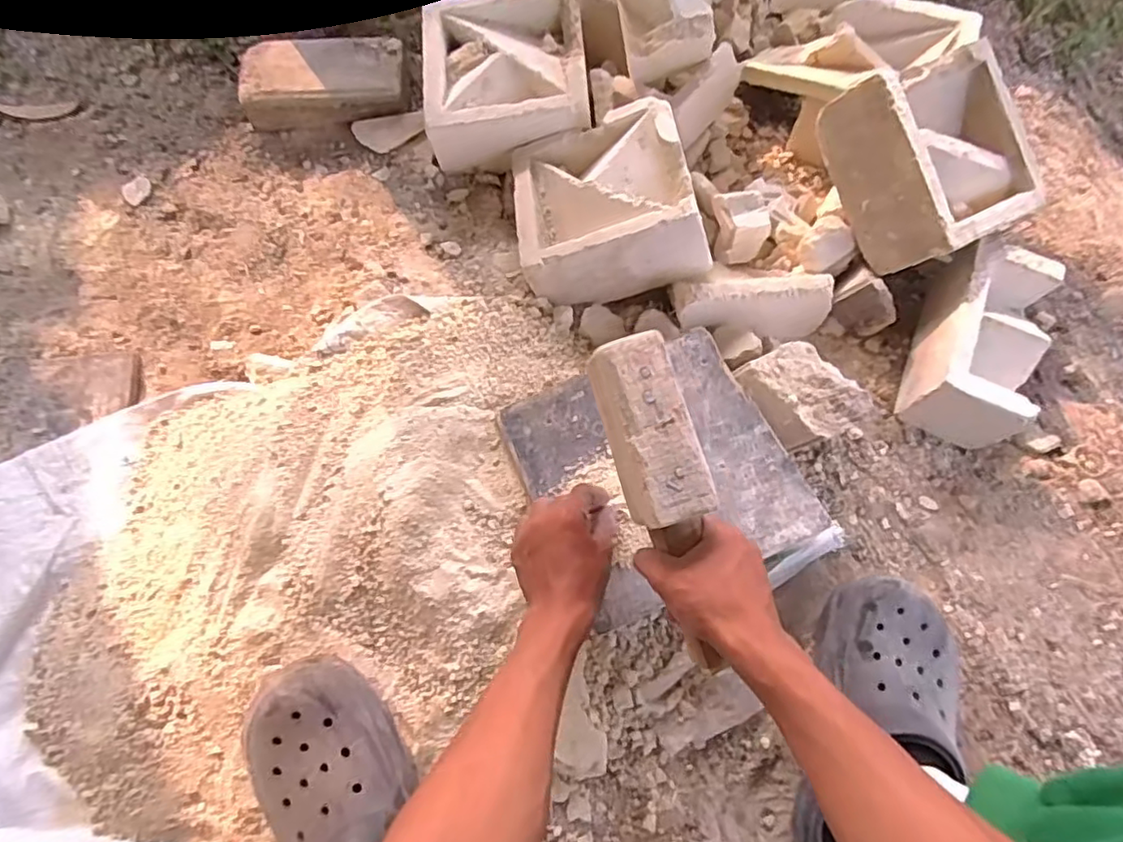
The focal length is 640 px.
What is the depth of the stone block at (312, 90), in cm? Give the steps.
Edge pixels: (237, 88), (405, 77)
Physical size ≈ 22.8 cm
Size in pixels = √((405 - 237)² + (88 - 77)²) = 168 px
Distance = focal length × physical size / size in pixels = 640 × 22.8 / 168 = 86.9 cm
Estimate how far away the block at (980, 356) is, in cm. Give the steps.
Edge pixels: (1014, 245), (957, 447)
Physical size ≈ 23.4 cm
Size in pixels = √((1014 - 957)² + (447 - 245)²) = 210 px
Distance = focal length × physical size / size in pixels = 640 × 23.4 / 210 = 71.3 cm
